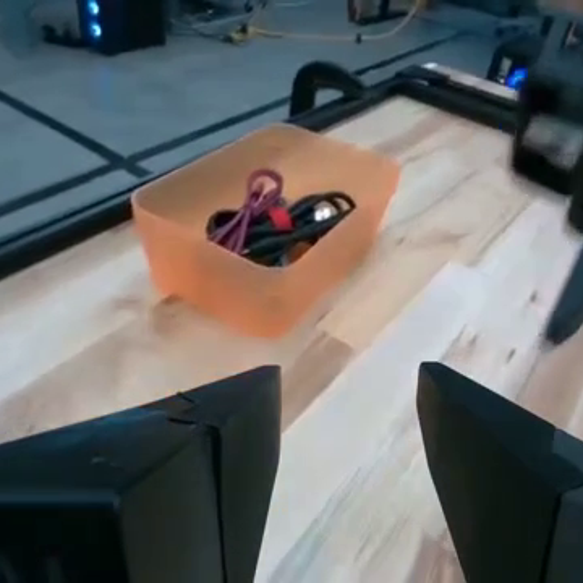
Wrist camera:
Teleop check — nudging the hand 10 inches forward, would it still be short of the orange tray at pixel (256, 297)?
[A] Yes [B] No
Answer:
B
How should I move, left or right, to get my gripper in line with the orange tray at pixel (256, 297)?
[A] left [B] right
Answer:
A
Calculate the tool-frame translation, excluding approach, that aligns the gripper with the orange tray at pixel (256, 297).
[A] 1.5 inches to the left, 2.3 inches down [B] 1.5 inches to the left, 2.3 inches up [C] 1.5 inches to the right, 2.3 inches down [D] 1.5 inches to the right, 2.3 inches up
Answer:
A
